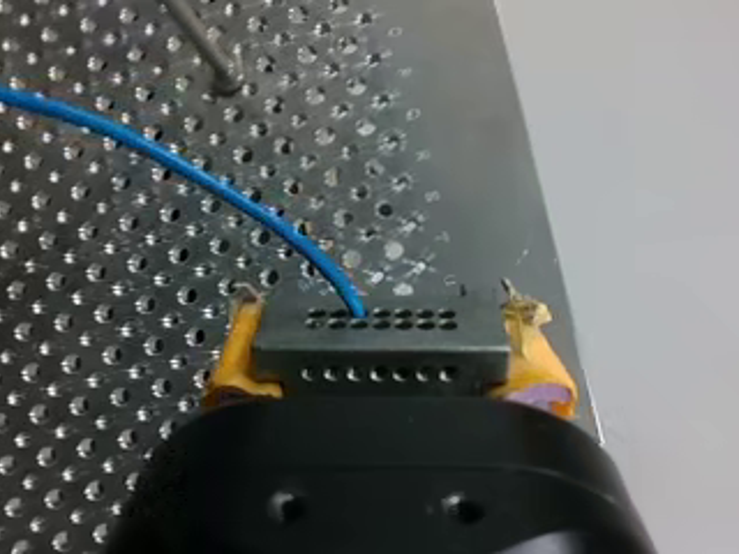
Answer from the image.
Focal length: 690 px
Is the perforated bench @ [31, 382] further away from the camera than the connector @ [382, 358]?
yep
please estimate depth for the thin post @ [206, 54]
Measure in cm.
Close to 31.6 cm.
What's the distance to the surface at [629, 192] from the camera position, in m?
Roughly 0.337 m from the viewpoint.
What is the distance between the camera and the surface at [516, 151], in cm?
The surface at [516, 151] sits about 33.7 cm away.
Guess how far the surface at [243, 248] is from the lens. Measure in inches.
That's 13.5 in.
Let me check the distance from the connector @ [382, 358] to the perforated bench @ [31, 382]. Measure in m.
Roughly 0.286 m.
